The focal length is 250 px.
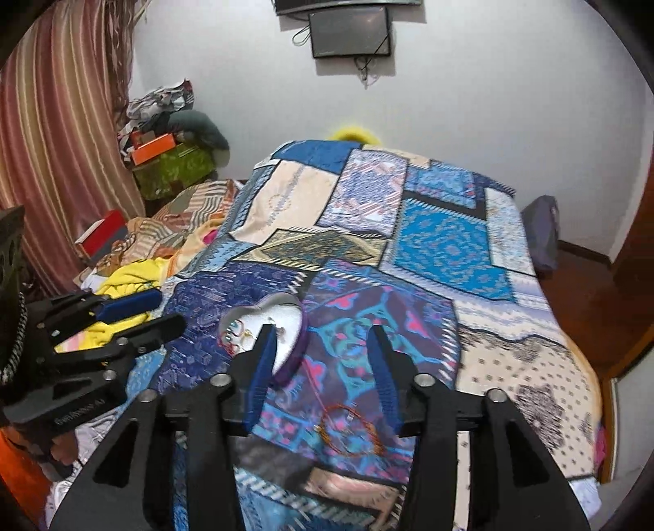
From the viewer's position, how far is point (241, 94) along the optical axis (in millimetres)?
1236

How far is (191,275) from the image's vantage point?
0.384 m

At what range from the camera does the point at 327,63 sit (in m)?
0.992

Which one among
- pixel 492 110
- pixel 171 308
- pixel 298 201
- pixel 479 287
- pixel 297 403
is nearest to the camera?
pixel 297 403

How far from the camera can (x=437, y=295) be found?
1.128 feet

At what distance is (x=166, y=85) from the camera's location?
1.248m

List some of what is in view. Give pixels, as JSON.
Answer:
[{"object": "dark flat screen", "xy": [351, 28]}, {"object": "dark wooden floor", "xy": [580, 278]}]

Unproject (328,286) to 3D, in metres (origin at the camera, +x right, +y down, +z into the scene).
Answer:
(0.013, 0.020, 0.315)

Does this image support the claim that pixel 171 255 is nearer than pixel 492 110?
Yes

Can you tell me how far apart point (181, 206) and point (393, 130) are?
1129 millimetres

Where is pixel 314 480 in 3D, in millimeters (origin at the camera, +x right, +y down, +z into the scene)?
(-4, 194, 174)

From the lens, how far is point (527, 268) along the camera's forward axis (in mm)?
417

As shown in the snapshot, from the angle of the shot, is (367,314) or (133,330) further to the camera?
(367,314)

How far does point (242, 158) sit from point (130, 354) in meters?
1.725

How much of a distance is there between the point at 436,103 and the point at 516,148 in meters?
0.505

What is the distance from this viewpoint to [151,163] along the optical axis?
1203 mm

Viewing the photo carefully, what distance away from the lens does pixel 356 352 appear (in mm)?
252

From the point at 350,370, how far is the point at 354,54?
130.7cm
